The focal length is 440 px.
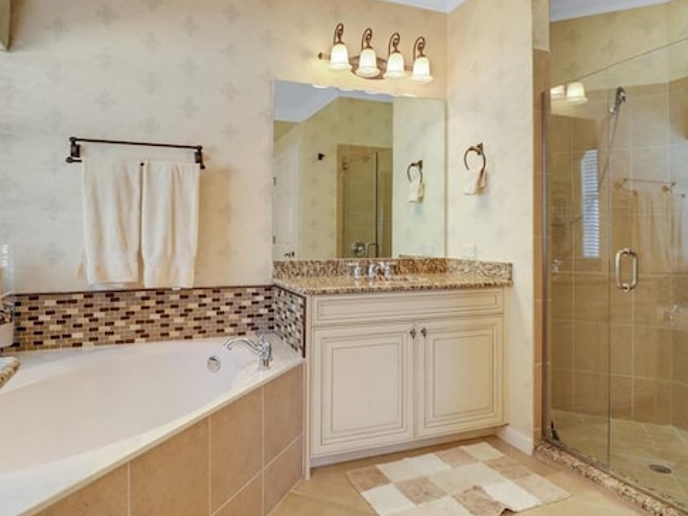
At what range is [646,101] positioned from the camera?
2.48 metres

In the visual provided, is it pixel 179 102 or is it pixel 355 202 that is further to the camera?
pixel 355 202

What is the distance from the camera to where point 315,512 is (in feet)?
5.67

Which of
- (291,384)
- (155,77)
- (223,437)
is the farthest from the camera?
(155,77)

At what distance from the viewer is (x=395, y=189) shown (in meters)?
2.81

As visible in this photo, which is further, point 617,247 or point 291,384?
point 617,247

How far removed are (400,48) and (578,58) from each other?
3.70 ft

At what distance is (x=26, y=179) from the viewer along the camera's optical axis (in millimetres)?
2000

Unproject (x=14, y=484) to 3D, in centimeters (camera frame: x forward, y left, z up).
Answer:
(91, 73, -50)

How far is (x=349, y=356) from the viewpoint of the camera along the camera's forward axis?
204cm

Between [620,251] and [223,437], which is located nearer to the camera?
[223,437]

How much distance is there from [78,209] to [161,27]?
102cm

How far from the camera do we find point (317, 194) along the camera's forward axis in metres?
2.57

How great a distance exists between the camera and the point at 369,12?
273 centimetres

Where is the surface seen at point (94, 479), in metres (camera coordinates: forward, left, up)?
(0.99, 0.59, -0.53)

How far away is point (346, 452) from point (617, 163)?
2041 mm

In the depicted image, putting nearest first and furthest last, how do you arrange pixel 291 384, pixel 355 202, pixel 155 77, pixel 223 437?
1. pixel 223 437
2. pixel 291 384
3. pixel 155 77
4. pixel 355 202

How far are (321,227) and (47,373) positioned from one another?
153 cm

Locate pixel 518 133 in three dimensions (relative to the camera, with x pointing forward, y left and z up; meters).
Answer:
(2.38, -0.89, 0.63)

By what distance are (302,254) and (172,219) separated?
748mm

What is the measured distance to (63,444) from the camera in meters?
1.67

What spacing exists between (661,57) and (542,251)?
1.20 meters

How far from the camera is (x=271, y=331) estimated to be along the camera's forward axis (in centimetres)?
246
